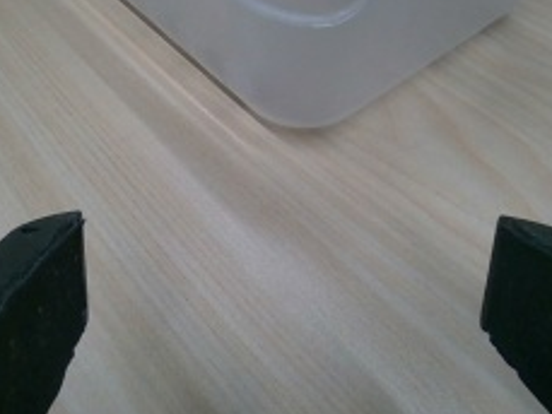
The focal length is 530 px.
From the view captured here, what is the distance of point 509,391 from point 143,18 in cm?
18.0

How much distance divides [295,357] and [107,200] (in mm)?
72

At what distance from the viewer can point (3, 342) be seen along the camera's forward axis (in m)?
0.064

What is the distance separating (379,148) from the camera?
0.175 m

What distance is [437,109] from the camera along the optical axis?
0.187 meters

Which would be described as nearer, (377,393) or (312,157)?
(377,393)

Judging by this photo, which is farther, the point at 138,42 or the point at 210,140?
the point at 138,42

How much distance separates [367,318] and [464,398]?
2.9cm

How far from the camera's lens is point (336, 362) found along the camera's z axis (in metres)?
0.133

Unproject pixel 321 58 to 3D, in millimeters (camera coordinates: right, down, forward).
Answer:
(12, -39, 139)

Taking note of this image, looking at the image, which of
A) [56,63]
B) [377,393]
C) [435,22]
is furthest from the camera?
[56,63]

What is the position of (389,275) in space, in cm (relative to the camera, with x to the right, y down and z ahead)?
(3.1, 1.9, 14.8)

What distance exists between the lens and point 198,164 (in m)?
0.166

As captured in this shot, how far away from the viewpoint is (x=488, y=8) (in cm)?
19.4

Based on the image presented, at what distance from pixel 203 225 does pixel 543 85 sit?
135 millimetres

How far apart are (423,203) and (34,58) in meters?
0.148

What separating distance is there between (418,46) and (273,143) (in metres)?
0.056

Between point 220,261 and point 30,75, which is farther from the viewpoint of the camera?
point 30,75

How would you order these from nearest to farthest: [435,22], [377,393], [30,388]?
[30,388] < [377,393] < [435,22]

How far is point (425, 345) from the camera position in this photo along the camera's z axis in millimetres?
138

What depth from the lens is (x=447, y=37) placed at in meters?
0.186

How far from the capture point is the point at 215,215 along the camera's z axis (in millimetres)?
156

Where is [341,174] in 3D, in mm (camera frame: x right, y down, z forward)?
(20, -10, 168)
